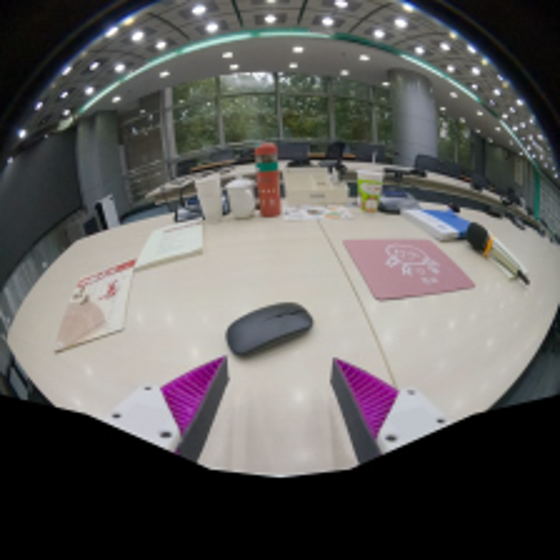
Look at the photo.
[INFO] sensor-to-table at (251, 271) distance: 40 cm
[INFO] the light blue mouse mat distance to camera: not in frame
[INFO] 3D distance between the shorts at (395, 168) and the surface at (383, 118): not visible
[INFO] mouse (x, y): (268, 328)
